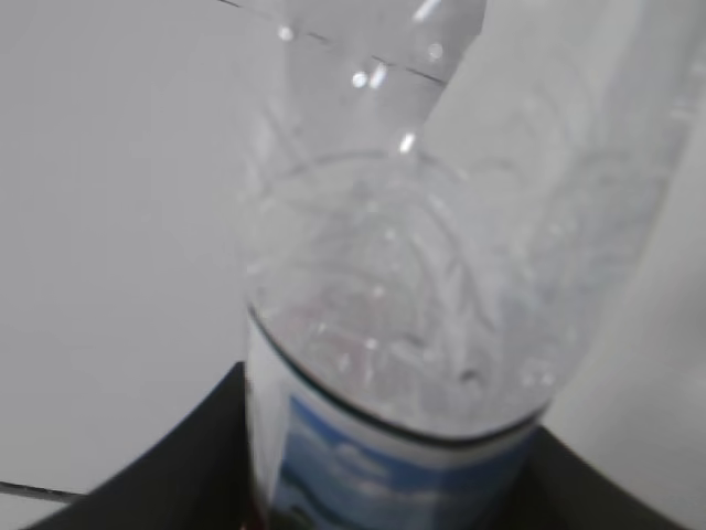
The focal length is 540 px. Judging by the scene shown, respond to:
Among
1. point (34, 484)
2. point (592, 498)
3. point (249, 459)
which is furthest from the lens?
point (34, 484)

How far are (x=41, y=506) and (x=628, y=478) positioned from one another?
0.319 m

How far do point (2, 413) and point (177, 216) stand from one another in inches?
6.10

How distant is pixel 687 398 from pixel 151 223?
296 millimetres

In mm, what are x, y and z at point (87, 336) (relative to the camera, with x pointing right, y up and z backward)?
(-164, -55, -338)

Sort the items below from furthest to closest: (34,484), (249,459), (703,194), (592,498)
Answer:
(34,484), (703,194), (249,459), (592,498)

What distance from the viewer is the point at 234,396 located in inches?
3.90

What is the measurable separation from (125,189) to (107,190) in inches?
0.41

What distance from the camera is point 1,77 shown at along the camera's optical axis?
33.2 cm

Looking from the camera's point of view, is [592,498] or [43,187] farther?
[43,187]

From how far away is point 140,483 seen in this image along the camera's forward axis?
0.074 meters

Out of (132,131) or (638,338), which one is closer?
(638,338)

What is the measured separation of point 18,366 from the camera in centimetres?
33.3

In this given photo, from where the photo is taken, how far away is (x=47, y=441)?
13.04 inches

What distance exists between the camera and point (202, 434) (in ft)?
0.285

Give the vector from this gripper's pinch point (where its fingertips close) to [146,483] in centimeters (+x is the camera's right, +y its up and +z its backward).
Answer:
(-3.0, 0.0, 4.7)

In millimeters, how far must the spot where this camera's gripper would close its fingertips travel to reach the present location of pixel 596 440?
171

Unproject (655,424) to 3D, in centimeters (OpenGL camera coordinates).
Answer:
(12.0, -7.0, -21.7)

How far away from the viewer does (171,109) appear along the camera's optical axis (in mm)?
348

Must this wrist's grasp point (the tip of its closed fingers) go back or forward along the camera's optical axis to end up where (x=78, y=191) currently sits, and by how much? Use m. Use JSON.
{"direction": "forward", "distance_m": 0.218}

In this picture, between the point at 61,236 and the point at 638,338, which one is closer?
the point at 638,338

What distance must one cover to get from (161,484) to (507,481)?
0.168ft

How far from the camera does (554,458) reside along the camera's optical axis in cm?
8.3

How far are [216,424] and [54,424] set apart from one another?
0.990 ft

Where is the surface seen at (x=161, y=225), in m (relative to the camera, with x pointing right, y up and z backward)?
(-0.121, 0.013, -0.344)

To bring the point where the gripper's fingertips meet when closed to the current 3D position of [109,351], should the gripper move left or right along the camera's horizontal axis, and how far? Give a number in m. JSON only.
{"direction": "left", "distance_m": 0.153}

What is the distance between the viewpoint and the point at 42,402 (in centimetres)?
33.4
